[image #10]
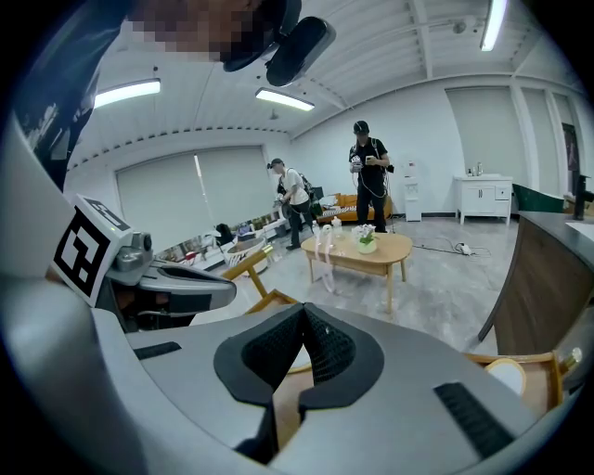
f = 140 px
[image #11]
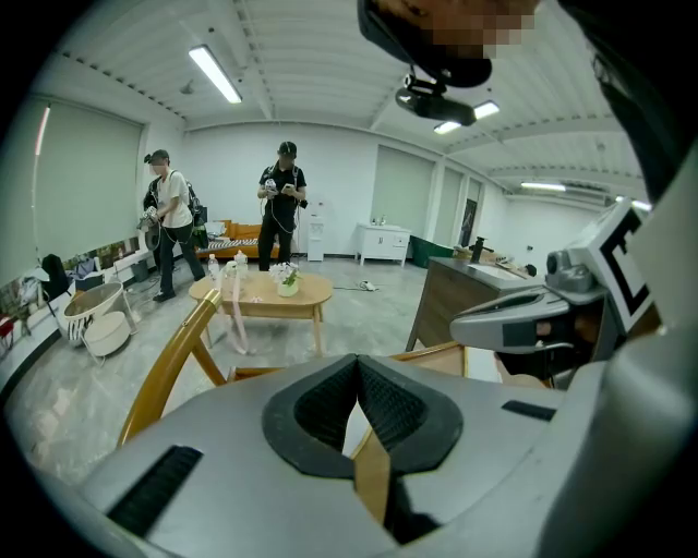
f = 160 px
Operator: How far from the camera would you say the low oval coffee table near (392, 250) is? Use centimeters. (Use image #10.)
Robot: 84 centimeters
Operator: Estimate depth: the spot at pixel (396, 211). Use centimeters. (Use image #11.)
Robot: 343 centimeters
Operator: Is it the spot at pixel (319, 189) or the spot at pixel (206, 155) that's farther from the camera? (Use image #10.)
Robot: The spot at pixel (319, 189)
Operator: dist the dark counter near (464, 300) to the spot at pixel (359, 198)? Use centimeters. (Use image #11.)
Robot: 291 centimeters
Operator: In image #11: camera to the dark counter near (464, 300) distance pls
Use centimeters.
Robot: 71 centimeters
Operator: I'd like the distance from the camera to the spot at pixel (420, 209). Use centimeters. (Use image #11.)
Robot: 355 centimeters
